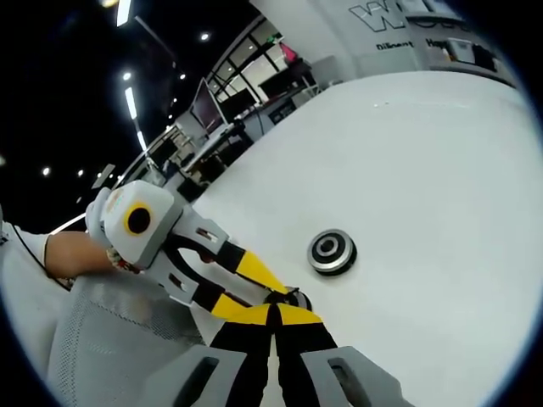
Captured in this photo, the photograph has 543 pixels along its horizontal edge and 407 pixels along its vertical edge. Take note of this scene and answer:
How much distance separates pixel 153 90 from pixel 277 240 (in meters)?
4.165

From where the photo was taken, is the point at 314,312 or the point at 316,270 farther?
the point at 316,270

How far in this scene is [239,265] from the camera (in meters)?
0.138

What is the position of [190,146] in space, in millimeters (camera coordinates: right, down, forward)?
(-1881, -1572, 3537)

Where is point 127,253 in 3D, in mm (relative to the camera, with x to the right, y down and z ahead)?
(-116, 30, 106)

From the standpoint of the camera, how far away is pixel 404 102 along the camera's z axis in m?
0.278

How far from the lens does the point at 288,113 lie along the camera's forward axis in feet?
6.080

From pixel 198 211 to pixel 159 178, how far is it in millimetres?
4428

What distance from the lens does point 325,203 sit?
0.711ft

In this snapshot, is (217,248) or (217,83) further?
(217,83)

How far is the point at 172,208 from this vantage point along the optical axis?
0.136m

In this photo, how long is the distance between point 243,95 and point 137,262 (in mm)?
2705

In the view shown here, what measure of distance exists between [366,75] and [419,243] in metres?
1.152

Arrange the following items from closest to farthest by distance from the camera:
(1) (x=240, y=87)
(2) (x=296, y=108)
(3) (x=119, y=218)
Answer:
(3) (x=119, y=218) < (2) (x=296, y=108) < (1) (x=240, y=87)

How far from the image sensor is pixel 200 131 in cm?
441.5

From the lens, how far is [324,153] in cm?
29.8

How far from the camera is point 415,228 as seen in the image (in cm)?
12.6

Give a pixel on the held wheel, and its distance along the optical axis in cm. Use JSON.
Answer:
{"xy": [297, 298], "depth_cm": 13.0}
